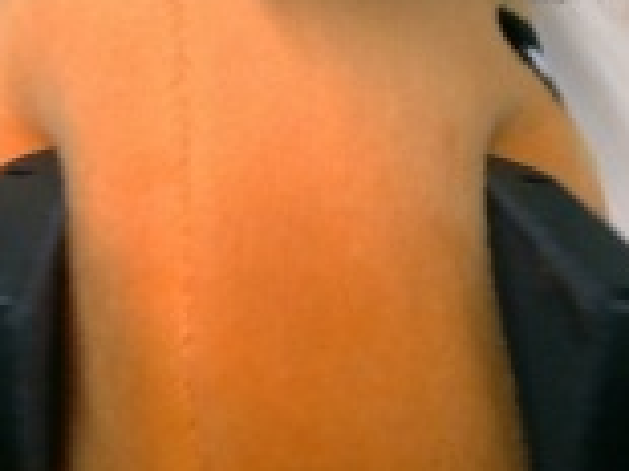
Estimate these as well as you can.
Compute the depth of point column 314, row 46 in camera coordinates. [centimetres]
8.6 cm.
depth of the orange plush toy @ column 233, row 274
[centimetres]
7.8 cm.
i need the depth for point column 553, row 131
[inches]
4.3 in.
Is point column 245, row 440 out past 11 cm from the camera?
No.
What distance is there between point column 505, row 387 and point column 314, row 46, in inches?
1.4 in.
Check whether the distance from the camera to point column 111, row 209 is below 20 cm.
Yes.
